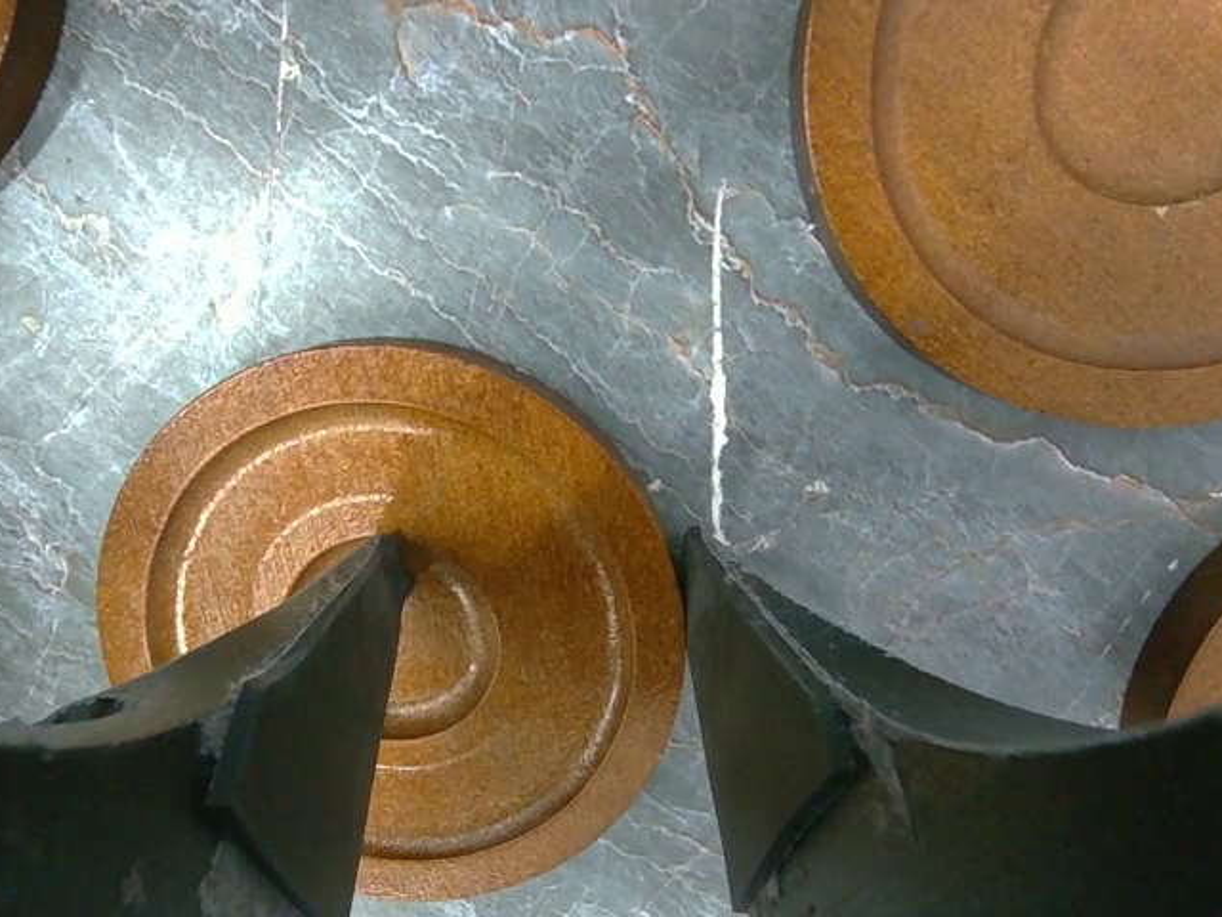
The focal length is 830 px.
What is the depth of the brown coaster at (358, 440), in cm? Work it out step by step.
True size ≈ 11.0 cm
Edges: (185, 411), (637, 794)
Size in pixels = √((637 − 185)² + (794 − 411)²) = 592 px
Distance from the camera = focal length × true size / size in pixels = 830 × 11.0 / 592 = 15.4 cm
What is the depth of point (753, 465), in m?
0.148
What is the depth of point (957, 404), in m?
0.143
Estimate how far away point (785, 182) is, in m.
0.137
